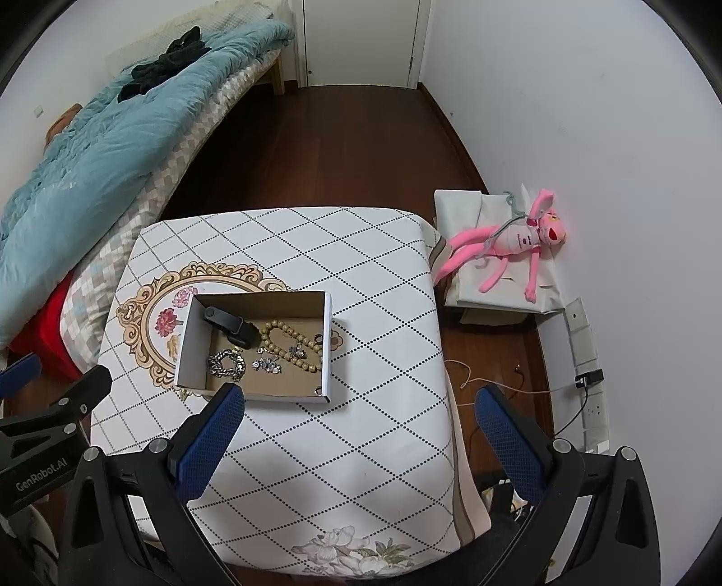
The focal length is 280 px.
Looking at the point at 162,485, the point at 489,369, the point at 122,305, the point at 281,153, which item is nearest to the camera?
the point at 162,485

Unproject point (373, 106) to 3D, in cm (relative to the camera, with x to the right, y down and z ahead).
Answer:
(9.9, -132.5, 149.7)

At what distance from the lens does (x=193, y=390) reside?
263 millimetres

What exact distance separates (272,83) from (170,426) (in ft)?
7.355

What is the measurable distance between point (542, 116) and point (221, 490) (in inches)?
45.58

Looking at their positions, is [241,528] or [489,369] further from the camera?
[489,369]

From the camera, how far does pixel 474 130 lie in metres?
1.048

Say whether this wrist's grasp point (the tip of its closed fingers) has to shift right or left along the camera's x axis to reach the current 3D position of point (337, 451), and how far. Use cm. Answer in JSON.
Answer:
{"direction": "left", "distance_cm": 2.7}

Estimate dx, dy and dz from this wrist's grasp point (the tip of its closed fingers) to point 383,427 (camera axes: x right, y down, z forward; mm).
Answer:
(30, 113, 191)

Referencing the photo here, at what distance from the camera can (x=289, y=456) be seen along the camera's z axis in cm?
29.9

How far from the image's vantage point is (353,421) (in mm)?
322

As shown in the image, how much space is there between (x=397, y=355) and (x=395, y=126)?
1529 mm

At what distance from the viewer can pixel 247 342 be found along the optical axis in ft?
1.144

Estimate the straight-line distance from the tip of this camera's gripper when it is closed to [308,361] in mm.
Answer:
233

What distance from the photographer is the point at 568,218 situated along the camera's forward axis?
1.902 ft

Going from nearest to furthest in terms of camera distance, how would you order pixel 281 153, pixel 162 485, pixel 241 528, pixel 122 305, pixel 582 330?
pixel 162 485
pixel 241 528
pixel 122 305
pixel 582 330
pixel 281 153

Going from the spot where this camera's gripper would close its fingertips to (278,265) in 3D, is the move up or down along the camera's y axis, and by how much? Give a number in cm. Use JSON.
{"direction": "up", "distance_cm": 9.9}

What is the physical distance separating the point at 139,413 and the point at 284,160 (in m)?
1.251

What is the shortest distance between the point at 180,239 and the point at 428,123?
162.7 cm

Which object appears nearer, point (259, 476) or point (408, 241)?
point (259, 476)

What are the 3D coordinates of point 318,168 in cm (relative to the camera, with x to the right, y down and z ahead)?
(-18.5, -63.6, 116.6)

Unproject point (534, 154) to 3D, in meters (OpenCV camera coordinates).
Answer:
(0.569, -0.492, 0.667)

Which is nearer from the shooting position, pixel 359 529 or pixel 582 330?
pixel 359 529

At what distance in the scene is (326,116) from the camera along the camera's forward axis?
4.618ft

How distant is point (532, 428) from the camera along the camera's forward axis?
0.239 feet

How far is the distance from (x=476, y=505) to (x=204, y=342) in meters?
0.447

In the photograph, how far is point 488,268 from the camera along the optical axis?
741 millimetres
